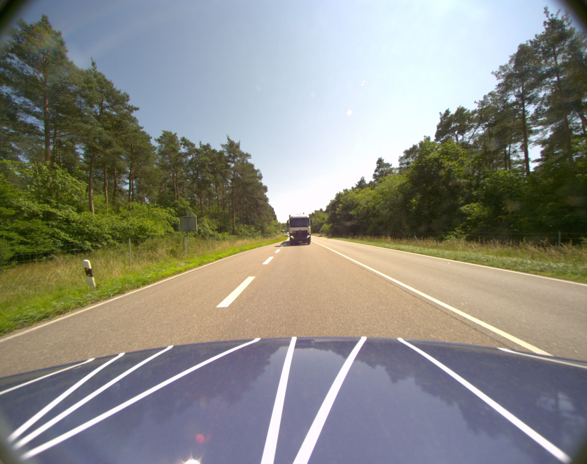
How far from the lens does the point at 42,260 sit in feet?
49.2

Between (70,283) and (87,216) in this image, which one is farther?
(87,216)

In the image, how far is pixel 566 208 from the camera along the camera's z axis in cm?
1242

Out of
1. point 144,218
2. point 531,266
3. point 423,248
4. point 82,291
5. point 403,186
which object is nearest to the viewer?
point 82,291

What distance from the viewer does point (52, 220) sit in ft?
58.3

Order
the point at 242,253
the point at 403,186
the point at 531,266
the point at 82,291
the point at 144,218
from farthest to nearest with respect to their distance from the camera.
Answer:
1. the point at 403,186
2. the point at 144,218
3. the point at 242,253
4. the point at 531,266
5. the point at 82,291

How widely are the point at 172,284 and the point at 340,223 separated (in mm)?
44010

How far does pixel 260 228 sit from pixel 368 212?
1134 inches

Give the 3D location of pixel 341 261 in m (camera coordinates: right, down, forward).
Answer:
(2.45, 1.43, 10.68)

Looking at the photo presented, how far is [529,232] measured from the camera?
14126 millimetres

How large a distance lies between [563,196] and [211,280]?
2024 centimetres

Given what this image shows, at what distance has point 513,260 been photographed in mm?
8634

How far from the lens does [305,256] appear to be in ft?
44.5

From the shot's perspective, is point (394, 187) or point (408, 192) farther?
point (394, 187)

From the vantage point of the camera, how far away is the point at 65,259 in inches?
567

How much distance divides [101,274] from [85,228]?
14899mm

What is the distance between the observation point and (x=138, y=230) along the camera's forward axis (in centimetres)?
2252

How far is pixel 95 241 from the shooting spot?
21.1 m

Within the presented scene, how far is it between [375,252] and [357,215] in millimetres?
25529

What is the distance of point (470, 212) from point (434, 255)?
41.2ft

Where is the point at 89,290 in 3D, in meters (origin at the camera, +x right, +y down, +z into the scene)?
(-5.60, 1.52, 5.63)

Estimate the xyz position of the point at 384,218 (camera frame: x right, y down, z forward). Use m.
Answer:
(12.26, -2.10, 28.14)
